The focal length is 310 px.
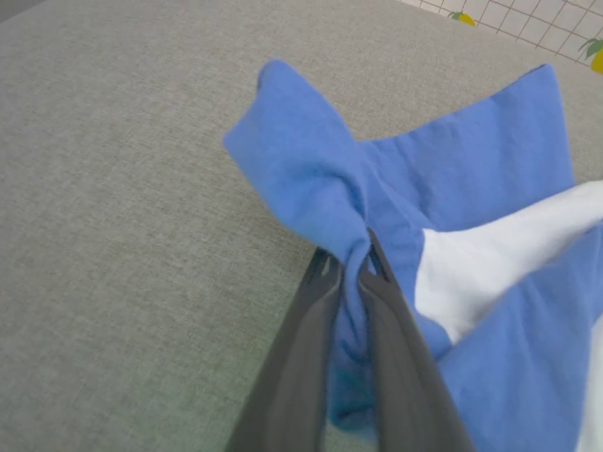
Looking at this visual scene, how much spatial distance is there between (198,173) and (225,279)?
0.202ft

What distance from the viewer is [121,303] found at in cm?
13.9

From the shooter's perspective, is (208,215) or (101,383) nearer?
(101,383)

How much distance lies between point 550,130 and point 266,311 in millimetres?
205

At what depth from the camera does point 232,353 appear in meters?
0.130

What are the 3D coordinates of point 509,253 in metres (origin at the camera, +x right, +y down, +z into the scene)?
(0.102, 0.014, 0.140)

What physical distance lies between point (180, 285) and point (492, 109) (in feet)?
0.685

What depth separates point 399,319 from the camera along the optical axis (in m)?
0.073

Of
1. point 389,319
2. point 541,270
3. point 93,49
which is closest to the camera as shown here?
point 389,319

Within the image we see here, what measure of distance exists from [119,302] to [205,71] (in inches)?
6.17

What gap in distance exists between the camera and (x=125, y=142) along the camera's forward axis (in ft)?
0.585

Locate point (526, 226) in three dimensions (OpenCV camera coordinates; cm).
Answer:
(11.5, 0.0, 14.4)

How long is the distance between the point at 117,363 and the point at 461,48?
1.085 feet

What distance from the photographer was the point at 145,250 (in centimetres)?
14.8

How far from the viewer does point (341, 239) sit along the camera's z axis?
0.102m

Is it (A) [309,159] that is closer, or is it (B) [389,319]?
(B) [389,319]

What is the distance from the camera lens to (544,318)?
11.2 cm

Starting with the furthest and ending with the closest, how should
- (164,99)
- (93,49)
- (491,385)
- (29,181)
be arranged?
(93,49)
(164,99)
(29,181)
(491,385)

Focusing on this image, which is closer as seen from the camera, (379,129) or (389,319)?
(389,319)

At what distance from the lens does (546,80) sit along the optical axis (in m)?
0.186

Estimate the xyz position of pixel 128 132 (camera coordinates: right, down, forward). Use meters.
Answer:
(-0.098, -0.053, 0.182)

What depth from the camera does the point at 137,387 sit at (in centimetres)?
12.6
